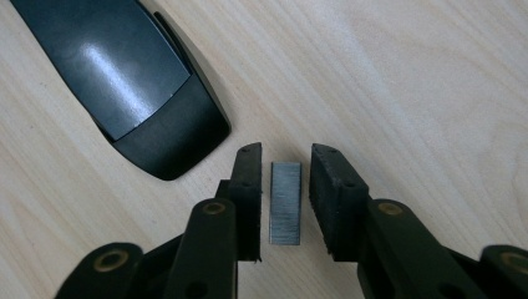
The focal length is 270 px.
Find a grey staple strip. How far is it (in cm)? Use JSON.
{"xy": [284, 207], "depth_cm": 9.2}
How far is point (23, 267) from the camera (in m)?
0.134
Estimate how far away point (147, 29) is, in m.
0.109
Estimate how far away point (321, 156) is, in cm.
8.7
